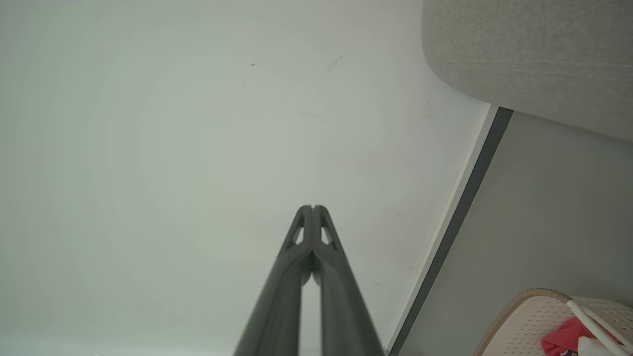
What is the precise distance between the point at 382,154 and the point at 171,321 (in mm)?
879

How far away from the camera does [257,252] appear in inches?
27.14

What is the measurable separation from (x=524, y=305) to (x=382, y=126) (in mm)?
409

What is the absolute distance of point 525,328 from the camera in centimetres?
36.5

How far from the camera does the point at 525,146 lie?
20.12 inches

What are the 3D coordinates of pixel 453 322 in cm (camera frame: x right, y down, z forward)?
(41.2, 37.4, 69.9)

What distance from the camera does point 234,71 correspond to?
47.5cm

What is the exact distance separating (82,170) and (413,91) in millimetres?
778

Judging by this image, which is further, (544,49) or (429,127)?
(429,127)

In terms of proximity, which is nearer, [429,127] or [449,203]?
[429,127]

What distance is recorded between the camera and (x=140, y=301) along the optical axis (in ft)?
2.485

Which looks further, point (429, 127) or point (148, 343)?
point (148, 343)

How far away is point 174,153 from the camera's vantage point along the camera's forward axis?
1.785ft

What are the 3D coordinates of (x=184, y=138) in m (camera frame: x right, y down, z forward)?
(-0.291, -0.131, 0.530)

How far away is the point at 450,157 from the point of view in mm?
583

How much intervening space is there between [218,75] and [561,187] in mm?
699

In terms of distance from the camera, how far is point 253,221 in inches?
25.23
